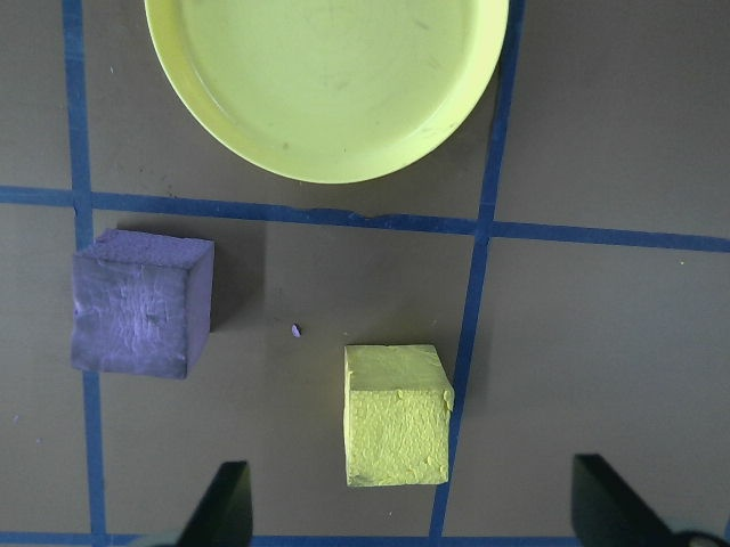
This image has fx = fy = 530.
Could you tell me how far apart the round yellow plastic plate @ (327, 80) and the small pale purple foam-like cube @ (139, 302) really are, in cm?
About 15.6 centimetres.

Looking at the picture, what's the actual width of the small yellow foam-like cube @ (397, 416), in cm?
6.0 centimetres wide.

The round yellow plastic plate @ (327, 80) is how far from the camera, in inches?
About 11.6 inches.

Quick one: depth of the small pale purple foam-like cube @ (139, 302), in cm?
The small pale purple foam-like cube @ (139, 302) sits about 26.3 centimetres away.

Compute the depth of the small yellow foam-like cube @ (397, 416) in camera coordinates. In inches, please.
The camera is 11.5 inches from the small yellow foam-like cube @ (397, 416).

